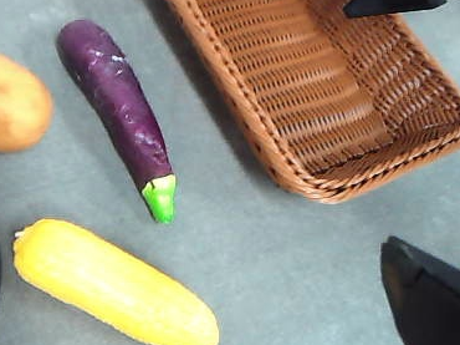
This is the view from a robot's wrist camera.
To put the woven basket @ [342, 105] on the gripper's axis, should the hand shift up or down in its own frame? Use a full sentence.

To aim directly at the woven basket @ [342, 105], the end effector must shift, in its own frame, down.

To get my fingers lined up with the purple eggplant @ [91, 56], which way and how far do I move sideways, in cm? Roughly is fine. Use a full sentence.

The left/right gap between the gripper fingers and the purple eggplant measures 7 cm left.

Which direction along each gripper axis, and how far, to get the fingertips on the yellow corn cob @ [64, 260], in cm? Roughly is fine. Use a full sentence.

The hand-frame displacement from the fingertips to the yellow corn cob @ [64, 260] is 7 cm left, 10 cm down and 16 cm forward.

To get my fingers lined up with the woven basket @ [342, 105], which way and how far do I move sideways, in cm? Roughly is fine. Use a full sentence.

The left/right gap between the gripper fingers and the woven basket measures 13 cm right.

